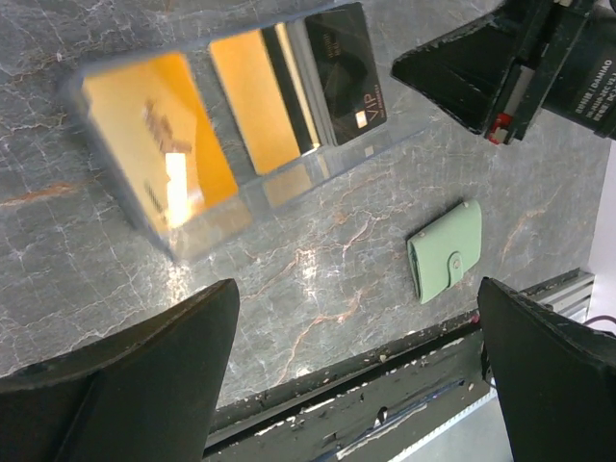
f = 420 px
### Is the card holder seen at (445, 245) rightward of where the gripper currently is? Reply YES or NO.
YES

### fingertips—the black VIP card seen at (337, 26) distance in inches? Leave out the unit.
7.9

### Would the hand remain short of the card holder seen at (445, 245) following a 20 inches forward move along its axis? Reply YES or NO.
NO

